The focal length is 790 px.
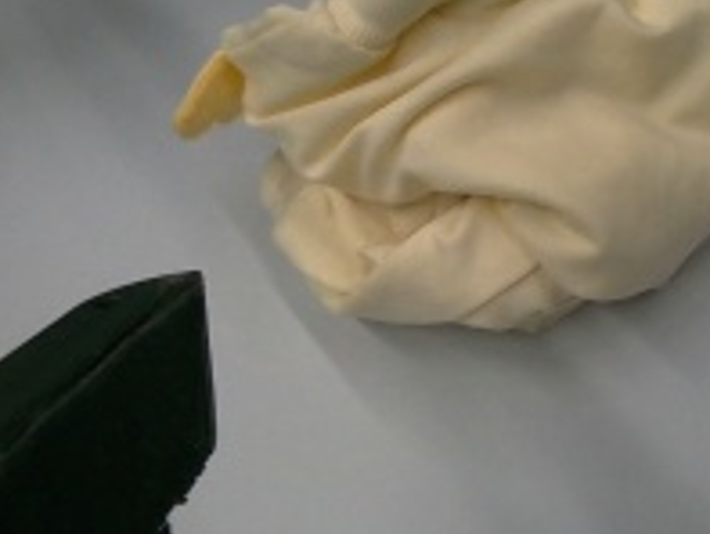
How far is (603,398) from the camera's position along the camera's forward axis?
0.703 ft

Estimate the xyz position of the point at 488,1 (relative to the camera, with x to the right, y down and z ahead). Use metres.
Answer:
(0.035, -0.069, 0.199)

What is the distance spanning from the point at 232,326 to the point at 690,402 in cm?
14.6

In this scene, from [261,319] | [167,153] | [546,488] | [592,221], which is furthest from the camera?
[167,153]

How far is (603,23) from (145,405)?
0.518 ft

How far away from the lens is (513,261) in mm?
195

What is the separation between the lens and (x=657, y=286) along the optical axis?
22.6cm

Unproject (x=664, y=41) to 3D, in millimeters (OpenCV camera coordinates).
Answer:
(81, -59, 193)

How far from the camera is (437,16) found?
0.667ft

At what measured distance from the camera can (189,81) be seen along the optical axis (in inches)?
13.53

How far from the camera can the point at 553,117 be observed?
196 mm

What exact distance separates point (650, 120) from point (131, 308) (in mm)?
159

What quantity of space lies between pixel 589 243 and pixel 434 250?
0.129 feet

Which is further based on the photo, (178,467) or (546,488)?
(546,488)

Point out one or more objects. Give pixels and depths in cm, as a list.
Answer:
- garment (546, 113): 19.7 cm

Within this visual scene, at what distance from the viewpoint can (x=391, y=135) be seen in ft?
0.67

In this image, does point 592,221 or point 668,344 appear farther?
point 668,344

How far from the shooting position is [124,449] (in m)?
0.08
